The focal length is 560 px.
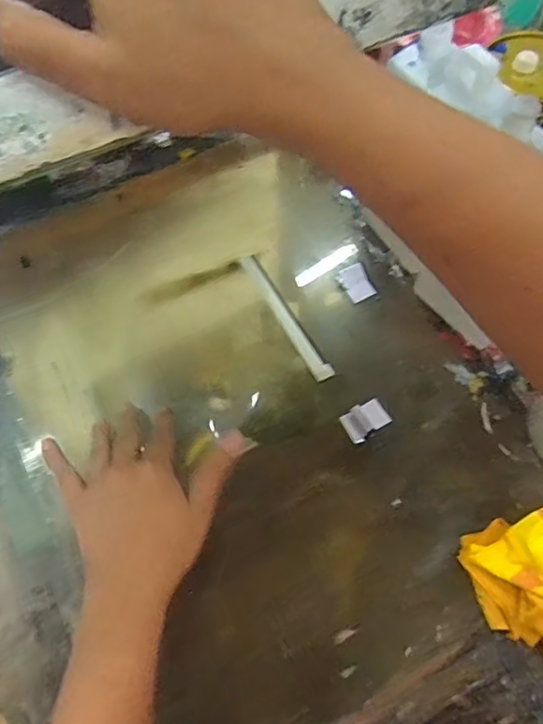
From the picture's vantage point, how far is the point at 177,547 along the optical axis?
1.318 feet

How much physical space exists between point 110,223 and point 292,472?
1.105 feet

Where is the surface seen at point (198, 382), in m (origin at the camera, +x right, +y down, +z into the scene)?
(-0.072, 0.020, 0.553)

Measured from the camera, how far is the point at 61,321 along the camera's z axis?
56.8cm

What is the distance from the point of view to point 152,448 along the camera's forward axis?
1.446ft

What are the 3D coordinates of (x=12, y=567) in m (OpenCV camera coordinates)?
(-0.214, 0.170, 0.464)

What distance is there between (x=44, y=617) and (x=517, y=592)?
370 mm

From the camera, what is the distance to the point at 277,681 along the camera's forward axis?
20.91 inches

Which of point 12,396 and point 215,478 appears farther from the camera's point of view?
point 12,396

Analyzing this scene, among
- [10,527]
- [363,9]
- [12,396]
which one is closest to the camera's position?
[363,9]

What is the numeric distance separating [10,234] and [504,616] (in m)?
0.612

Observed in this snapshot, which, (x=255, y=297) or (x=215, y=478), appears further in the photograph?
(x=255, y=297)

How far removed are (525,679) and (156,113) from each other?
456mm

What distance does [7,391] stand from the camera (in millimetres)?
535

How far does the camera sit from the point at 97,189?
0.656 meters

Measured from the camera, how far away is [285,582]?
1.847 ft

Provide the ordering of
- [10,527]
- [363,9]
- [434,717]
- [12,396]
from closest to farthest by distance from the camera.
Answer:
[363,9]
[434,717]
[10,527]
[12,396]

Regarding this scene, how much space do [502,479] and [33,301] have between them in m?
0.489

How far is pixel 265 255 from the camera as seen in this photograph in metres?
0.600

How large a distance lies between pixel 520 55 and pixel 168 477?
1.537 ft

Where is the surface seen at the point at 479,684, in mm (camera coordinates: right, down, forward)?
(156, 242, 421)

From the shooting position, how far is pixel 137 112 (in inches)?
9.06

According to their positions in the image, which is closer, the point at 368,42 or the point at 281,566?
the point at 368,42
